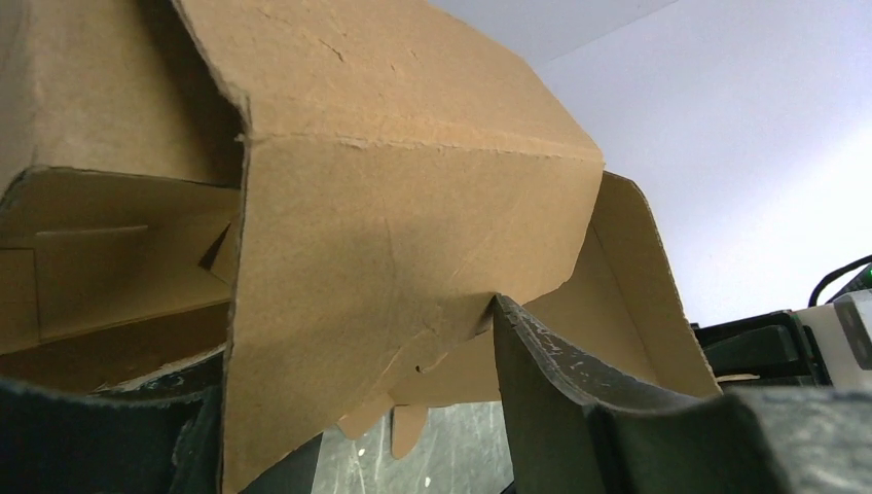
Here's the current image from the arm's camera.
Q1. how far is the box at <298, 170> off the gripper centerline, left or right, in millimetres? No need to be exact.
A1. Left 14 millimetres

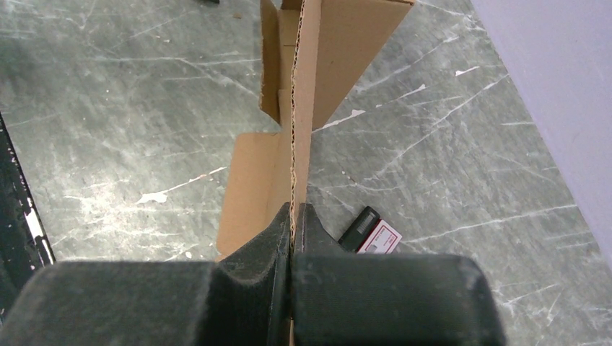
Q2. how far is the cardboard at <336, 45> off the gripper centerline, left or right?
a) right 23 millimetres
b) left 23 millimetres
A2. a

